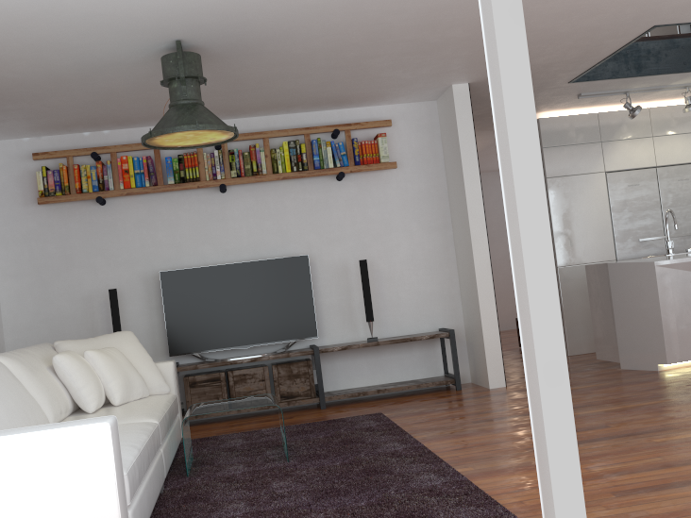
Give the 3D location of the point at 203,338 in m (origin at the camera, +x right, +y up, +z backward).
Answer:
(-1.17, -0.65, -6.86)

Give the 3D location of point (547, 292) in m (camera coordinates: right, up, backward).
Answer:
(0.55, -0.09, -2.28)

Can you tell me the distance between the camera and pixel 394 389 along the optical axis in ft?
22.6

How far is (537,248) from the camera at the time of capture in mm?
2281

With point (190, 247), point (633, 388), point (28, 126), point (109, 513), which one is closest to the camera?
point (109, 513)

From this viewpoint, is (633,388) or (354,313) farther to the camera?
(354,313)

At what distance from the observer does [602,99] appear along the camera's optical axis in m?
8.31

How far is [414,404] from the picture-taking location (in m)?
6.45

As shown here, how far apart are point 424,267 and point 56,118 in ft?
10.7

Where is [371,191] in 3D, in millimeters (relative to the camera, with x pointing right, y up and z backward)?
(226, 591, -7301)

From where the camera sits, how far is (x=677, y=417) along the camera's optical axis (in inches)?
186

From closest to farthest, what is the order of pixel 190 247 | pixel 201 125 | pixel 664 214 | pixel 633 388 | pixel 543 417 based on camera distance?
pixel 543 417 < pixel 201 125 < pixel 633 388 < pixel 190 247 < pixel 664 214

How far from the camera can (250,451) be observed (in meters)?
5.16

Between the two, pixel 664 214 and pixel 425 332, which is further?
pixel 664 214

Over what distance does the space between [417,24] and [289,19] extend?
2.79 feet

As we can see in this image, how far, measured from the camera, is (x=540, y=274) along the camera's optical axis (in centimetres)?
228

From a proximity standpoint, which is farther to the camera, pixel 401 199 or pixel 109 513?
pixel 401 199

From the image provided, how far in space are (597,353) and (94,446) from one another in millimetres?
5598

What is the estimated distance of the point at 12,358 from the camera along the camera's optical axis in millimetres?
4408

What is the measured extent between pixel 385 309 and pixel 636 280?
2.09 metres

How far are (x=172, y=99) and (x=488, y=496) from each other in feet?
9.56

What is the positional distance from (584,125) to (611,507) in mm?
6079

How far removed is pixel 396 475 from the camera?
4.06 meters
